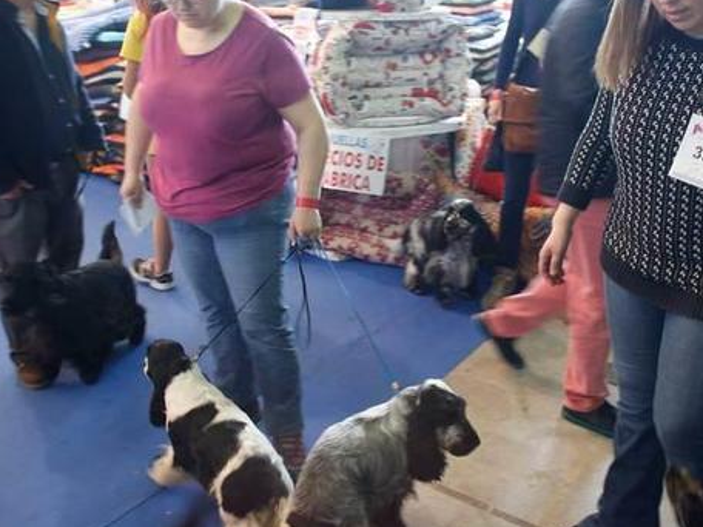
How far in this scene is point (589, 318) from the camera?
254 centimetres

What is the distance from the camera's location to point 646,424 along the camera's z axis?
71.9 inches

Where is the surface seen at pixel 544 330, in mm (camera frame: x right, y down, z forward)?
(906, 313, 3423)

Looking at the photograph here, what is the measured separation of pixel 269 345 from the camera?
2239mm

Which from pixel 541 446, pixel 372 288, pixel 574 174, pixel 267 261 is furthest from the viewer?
pixel 372 288

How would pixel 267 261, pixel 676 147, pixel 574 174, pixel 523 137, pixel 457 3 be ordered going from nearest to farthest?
pixel 676 147 < pixel 574 174 < pixel 267 261 < pixel 523 137 < pixel 457 3

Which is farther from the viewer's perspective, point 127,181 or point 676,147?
point 127,181

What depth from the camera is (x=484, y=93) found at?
500cm

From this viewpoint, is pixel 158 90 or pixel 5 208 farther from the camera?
pixel 5 208

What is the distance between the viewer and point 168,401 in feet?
7.09

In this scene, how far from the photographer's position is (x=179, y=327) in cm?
351

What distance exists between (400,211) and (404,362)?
1273 mm

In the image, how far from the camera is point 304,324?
137 inches

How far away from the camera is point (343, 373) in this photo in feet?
10.1

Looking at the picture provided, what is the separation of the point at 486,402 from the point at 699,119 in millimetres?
1707

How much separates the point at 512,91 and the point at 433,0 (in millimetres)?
1488

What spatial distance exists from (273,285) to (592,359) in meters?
1.21

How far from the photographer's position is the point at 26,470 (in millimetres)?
2508

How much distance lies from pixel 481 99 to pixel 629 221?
333 cm

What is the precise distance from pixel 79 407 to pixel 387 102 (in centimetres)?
217

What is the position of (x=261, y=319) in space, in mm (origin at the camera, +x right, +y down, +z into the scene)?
(-270, 168, 2200)

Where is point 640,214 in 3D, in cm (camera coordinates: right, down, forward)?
(62, -10, 156)

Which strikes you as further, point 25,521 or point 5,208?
point 5,208
